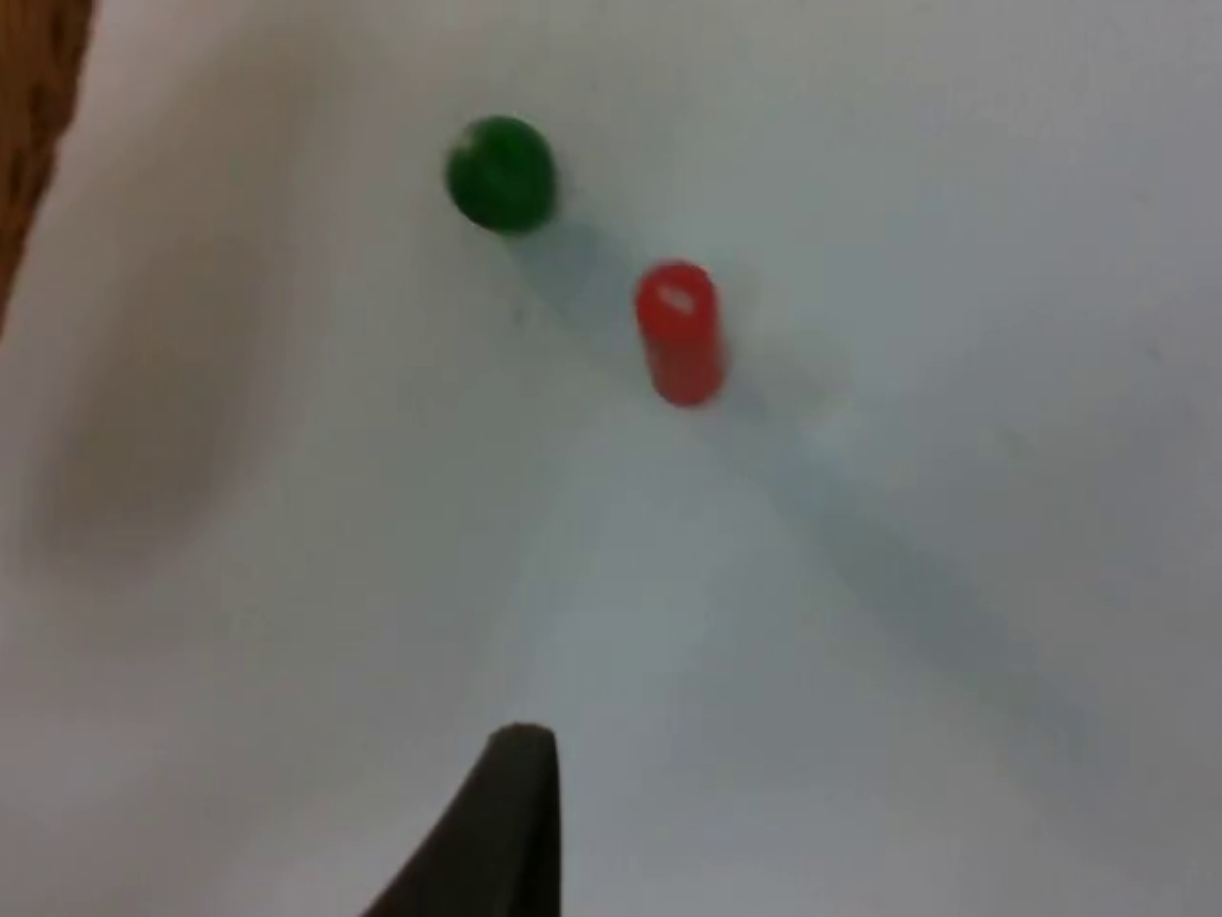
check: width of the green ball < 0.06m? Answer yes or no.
yes

